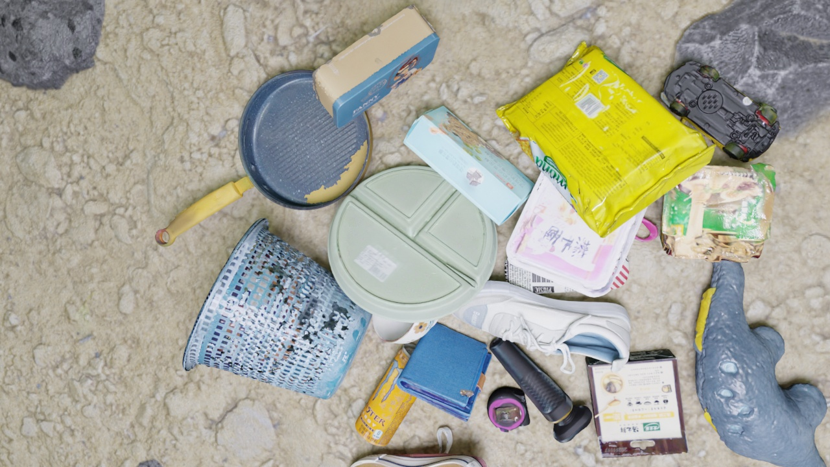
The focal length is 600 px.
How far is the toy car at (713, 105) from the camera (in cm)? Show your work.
Edge pixels: (667, 76), (770, 145)
Physical size ≈ 15.6 cm
Size in the image = √((770 - 667)² + (145 - 76)²) = 124 px
Depth = focal length × physical size / size in the image = 600 × 15.6 / 124 = 75.5 cm
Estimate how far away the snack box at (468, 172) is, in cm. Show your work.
Edge pixels: (417, 117), (520, 206)
Physical size ≈ 18.1 cm
Size in the image = √((520 - 417)² + (206 - 117)²) = 136 px
Depth = focal length × physical size / size in the image = 600 × 18.1 / 136 = 79.9 cm
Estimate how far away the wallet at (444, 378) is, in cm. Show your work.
Edge pixels: (410, 354), (481, 389)
Physical size ≈ 10.7 cm
Size in the image = √((481 - 410)² + (389 - 354)²) = 79 px
Depth = focal length × physical size / size in the image = 600 × 10.7 / 79 = 81.3 cm
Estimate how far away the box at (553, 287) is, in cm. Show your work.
Edge pixels: (504, 276), (628, 275)
Physical size ≈ 16.9 cm
Size in the image = √((628 - 504)² + (276 - 275)²) = 124 px
Depth = focal length × physical size / size in the image = 600 × 16.9 / 124 = 81.8 cm
